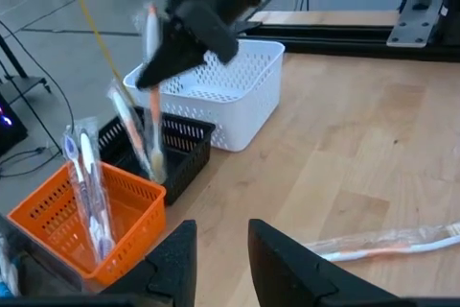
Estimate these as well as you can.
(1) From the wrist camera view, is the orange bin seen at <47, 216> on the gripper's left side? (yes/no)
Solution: Yes.
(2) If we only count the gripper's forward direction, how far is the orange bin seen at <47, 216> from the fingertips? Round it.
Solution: 0.23 m.
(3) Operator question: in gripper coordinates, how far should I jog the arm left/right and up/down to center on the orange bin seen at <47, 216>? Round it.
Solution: Left by 0.18 m, down by 0.11 m.
